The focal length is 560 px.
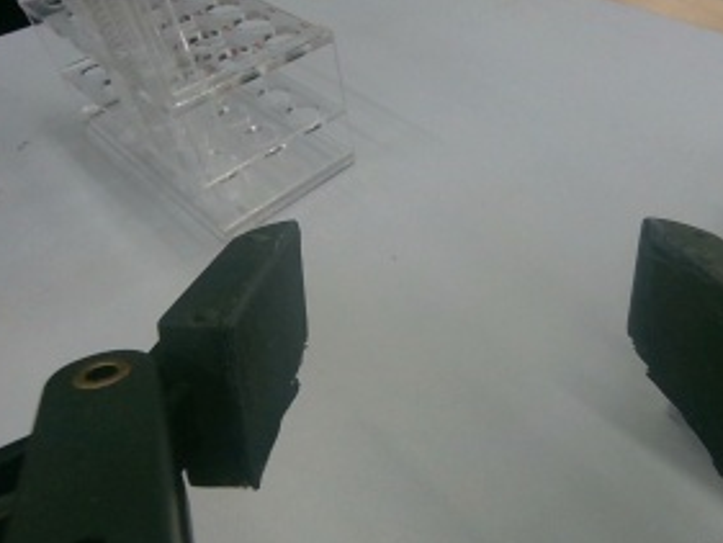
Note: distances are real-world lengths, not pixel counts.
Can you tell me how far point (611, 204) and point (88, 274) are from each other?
0.242 m

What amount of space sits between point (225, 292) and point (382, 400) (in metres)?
0.135

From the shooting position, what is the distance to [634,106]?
0.985ft

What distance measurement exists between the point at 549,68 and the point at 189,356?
12.92 inches

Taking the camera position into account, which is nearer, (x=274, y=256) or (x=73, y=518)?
(x=73, y=518)

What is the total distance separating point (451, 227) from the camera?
0.256m

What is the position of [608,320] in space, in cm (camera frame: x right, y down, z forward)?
(9.8, 1.9, 21.2)

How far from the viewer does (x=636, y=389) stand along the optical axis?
191 mm

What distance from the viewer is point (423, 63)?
14.02 inches

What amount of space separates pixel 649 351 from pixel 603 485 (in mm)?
105

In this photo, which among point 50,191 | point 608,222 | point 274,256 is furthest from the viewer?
point 50,191

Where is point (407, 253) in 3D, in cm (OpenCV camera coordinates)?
(2.1, -0.8, 24.9)

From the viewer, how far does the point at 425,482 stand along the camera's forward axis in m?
0.182

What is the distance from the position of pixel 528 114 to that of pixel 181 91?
0.608ft

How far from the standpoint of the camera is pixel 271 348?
8.3 cm

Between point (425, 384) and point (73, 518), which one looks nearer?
point (73, 518)

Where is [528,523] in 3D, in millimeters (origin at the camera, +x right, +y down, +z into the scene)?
(52, 78, 168)

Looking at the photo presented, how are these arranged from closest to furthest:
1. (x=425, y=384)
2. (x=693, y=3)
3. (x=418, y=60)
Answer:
1. (x=425, y=384)
2. (x=418, y=60)
3. (x=693, y=3)

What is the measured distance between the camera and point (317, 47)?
0.243 m

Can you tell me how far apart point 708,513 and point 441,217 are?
0.158 m

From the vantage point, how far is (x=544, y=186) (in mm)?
266

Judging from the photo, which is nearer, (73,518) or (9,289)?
(73,518)

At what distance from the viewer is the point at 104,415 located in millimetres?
65
